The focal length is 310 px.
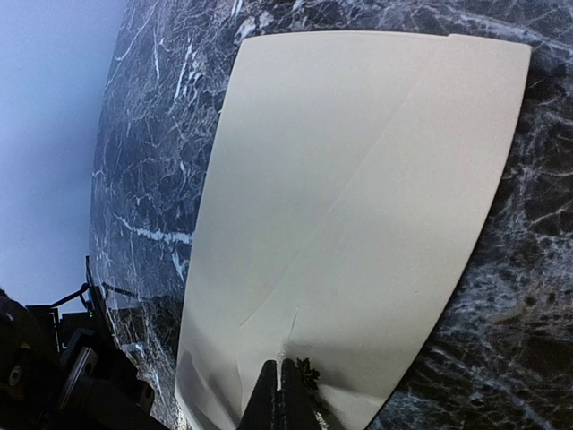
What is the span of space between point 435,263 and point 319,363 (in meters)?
0.047

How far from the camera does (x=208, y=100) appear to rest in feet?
0.481

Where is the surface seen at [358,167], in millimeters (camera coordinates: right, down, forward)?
(21, -12, 77)

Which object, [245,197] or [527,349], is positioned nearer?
[527,349]

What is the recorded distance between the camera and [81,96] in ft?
1.543

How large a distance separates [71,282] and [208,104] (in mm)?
623

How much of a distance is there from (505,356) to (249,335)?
9.0 centimetres

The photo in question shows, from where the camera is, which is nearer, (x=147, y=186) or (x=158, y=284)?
(x=158, y=284)

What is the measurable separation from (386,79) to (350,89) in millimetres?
12

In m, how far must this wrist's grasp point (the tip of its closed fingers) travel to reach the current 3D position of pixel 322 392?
0.017

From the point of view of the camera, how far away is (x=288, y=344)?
0.096 metres

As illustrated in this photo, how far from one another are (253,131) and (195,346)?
0.378ft

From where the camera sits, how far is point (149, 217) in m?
0.213

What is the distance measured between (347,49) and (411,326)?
78mm

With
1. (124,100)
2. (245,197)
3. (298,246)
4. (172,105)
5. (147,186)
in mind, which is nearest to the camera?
(298,246)

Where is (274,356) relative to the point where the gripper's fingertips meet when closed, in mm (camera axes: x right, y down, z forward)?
(-2, -2, 8)

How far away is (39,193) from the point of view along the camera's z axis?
473 millimetres

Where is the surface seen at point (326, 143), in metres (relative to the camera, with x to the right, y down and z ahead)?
(0.014, -0.021, 0.086)

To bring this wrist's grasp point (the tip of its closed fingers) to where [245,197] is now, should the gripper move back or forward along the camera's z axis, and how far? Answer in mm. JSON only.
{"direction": "forward", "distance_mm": 22}

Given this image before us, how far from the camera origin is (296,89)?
0.096 metres

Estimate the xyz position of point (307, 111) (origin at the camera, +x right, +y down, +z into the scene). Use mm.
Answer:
(9, -33, 92)

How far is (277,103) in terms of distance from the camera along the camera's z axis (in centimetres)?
10.3

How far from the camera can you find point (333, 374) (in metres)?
0.081

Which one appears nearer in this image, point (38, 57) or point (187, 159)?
point (187, 159)

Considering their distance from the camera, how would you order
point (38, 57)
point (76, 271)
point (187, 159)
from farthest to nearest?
1. point (76, 271)
2. point (38, 57)
3. point (187, 159)

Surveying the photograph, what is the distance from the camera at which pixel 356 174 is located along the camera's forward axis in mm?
78

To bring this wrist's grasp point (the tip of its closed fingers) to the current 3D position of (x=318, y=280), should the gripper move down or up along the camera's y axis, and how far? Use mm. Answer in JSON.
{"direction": "up", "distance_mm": 33}
